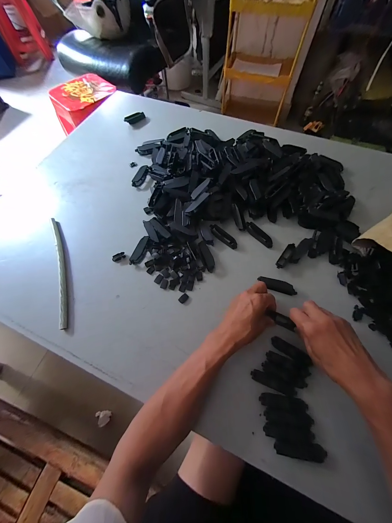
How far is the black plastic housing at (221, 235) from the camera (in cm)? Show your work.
Edges: (209, 225), (237, 247)
Physical size ≈ 7.9 cm
Size in the image = sqrt((237 - 209)^2 + (247 - 225)^2) = 36 px
Focal length ≈ 200 px
Depth = focal length * physical size / size in the image = 200 * 7.9 / 36 = 43.9 cm
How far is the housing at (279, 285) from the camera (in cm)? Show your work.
Edges: (257, 280), (295, 291)
Physical size ≈ 7.9 cm
Size in the image = sqrt((295 - 257)^2 + (291 - 280)^2) = 40 px
Depth = focal length * physical size / size in the image = 200 * 7.9 / 40 = 39.5 cm
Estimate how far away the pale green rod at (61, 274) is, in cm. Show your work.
Edges: (54, 218), (64, 330)
Physical size ≈ 24.0 cm
Size in the image = sqrt((64 - 54)^2 + (330 - 218)^2) = 112 px
Depth = focal length * physical size / size in the image = 200 * 24.0 / 112 = 42.9 cm
